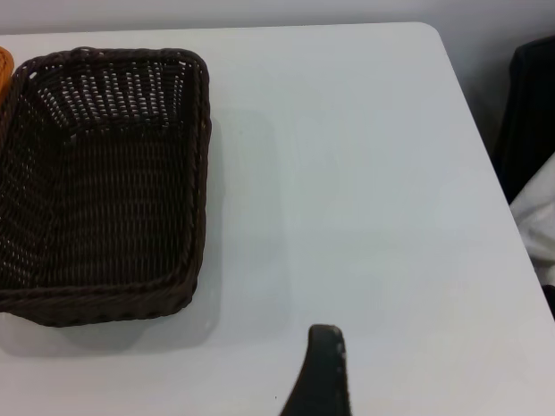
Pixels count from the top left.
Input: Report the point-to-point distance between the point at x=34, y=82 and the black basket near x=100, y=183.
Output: about 12.3 cm
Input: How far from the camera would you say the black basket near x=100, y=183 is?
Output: about 57.9 cm
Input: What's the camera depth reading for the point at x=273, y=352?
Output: about 48.3 cm
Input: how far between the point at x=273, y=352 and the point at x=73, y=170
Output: about 29.4 cm
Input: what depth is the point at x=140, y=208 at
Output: about 56.2 cm
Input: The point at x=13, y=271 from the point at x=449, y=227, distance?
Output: about 41.8 cm
